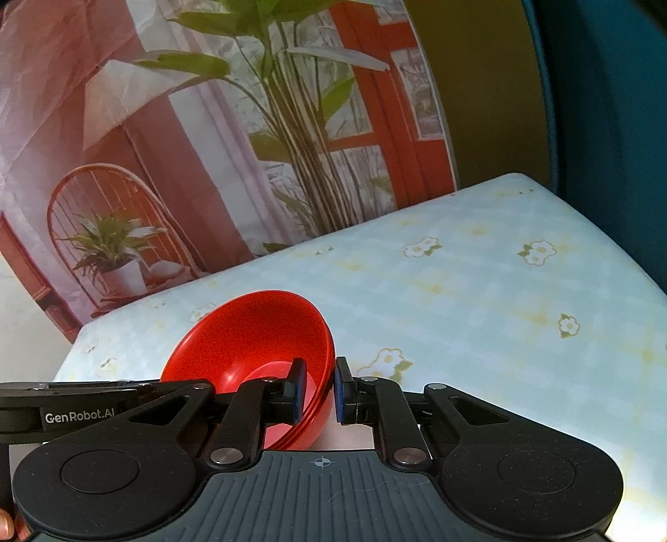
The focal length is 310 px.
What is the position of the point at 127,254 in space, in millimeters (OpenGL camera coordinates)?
(-426, 81, -598)

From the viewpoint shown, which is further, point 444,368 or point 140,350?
point 140,350

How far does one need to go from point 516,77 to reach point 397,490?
614mm

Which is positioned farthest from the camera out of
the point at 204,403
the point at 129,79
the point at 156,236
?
the point at 156,236

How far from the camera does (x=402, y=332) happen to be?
0.270 metres

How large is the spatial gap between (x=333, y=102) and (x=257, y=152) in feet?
0.480

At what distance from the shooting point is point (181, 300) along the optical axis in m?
0.485

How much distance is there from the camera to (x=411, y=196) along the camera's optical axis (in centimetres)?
47.9

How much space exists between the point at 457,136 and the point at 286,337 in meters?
0.425

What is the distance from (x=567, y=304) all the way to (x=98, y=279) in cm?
90.0

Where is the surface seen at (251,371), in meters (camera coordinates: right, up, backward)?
(-0.046, -0.055, -0.204)

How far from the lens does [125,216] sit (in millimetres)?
539

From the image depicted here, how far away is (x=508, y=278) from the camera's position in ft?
0.859

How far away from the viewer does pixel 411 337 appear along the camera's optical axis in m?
0.261

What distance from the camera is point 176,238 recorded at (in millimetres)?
577

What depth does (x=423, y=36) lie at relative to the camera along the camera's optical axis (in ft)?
1.048

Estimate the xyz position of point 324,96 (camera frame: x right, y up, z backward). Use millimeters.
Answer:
(9, 284, -395)

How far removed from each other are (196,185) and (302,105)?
0.233 metres

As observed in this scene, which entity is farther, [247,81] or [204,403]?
[247,81]

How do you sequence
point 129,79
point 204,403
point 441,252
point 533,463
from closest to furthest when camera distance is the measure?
1. point 533,463
2. point 204,403
3. point 441,252
4. point 129,79

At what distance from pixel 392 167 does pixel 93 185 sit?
581mm

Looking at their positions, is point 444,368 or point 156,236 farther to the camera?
point 156,236

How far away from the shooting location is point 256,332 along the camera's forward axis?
204 millimetres
